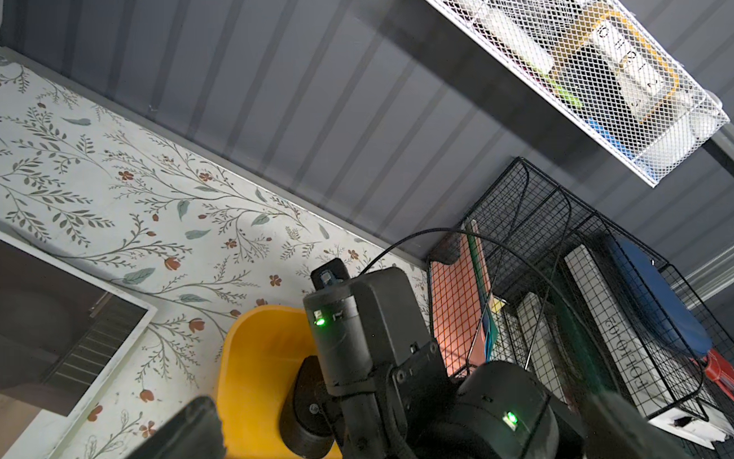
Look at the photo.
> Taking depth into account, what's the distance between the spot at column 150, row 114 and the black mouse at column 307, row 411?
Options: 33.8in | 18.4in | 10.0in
18.4in
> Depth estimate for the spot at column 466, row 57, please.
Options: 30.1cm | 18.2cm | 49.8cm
49.8cm
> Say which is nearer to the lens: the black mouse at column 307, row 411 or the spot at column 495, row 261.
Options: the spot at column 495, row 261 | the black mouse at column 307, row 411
the black mouse at column 307, row 411
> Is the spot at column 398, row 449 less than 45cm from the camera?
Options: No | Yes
Yes
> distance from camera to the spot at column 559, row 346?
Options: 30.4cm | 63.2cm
63.2cm
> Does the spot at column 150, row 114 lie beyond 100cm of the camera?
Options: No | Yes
No
